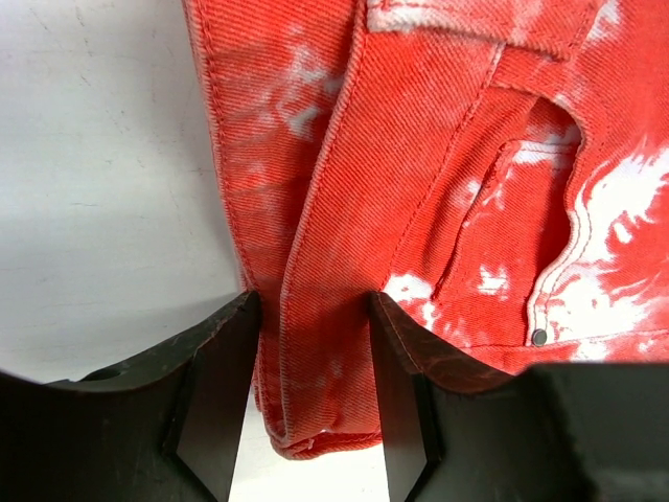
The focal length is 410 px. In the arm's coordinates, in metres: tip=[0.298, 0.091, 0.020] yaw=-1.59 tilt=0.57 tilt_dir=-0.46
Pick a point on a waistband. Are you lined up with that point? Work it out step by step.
Waistband: pixel (315, 241)
Spot straight below the gripper: (311, 301)
Offset right in the picture ~ -0.002 m
Offset up in the picture ~ 0.029 m
Picture right, in the arm's axes = (cos(yaw), sin(yaw)) = (cos(-1.59), sin(-1.59)) = (-0.019, -1.000)
Picture up, in the arm's axes = (-sin(yaw), cos(yaw)) = (1.000, -0.019)
Move = offset right * picture right + offset up * picture up = -0.002 * (-0.019, -1.000) + 0.029 * (1.000, -0.019) = (0.029, 0.001) m
Target = tip + move = (0.298, 0.091) + (0.029, 0.001) = (0.327, 0.092) m
Distance to move = sqrt(0.029**2 + 0.001**2) = 0.029 m
Lined up (within 0.02 m)? 0.029 >= 0.02, so no
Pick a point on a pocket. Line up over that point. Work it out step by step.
Pocket: pixel (502, 209)
Spot straight below the gripper: (311, 301)
Offset right in the picture ~ 0.069 m
Offset up in the picture ~ 0.031 m
Picture right, in the arm's axes = (cos(yaw), sin(yaw)) = (cos(-1.59), sin(-1.59)) = (-0.019, -1.000)
Picture up, in the arm's axes = (-sin(yaw), cos(yaw)) = (1.000, -0.019)
Move = offset right * picture right + offset up * picture up = 0.069 * (-0.019, -1.000) + 0.031 * (1.000, -0.019) = (0.030, -0.070) m
Target = tip + move = (0.298, 0.091) + (0.030, -0.070) = (0.328, 0.021) m
Distance to move = sqrt(0.030**2 + (-0.070)**2) = 0.076 m
Already lined up (within 0.02 m)? 0.076 >= 0.02, so no
